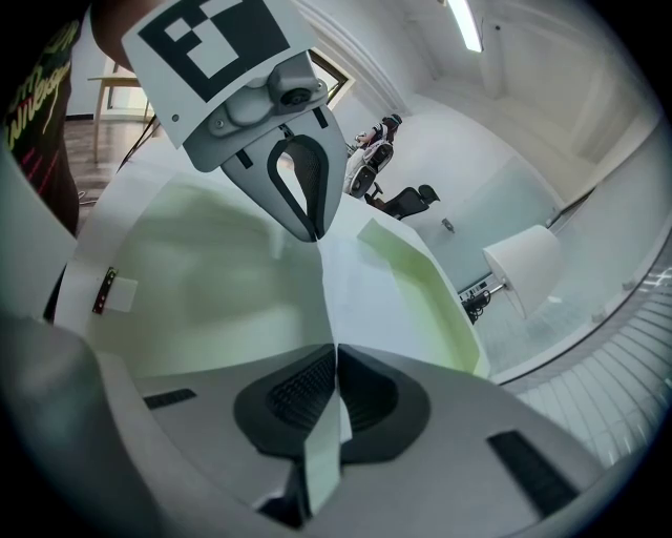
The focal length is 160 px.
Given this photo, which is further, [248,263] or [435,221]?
[435,221]

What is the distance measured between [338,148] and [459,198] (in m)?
2.502

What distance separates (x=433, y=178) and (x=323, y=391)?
275.7 centimetres

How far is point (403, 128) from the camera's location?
217.7 centimetres

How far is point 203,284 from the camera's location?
4.24 inches

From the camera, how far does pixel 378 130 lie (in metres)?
1.564

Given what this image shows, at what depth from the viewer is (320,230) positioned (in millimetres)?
147

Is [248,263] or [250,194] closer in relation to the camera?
[250,194]

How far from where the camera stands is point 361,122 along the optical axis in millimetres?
2449

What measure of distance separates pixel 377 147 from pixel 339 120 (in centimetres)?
144.4

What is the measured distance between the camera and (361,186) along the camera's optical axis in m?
1.980

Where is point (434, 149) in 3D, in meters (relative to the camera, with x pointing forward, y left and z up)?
(1.904, -1.529, 1.804)

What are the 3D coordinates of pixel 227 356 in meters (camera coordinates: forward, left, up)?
(0.096, 0.082, -0.069)

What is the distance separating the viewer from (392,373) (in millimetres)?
65

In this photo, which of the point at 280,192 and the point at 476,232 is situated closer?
the point at 280,192

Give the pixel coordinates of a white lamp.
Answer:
(522, 267)

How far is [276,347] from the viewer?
115mm

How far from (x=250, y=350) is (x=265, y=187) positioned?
0.408 feet
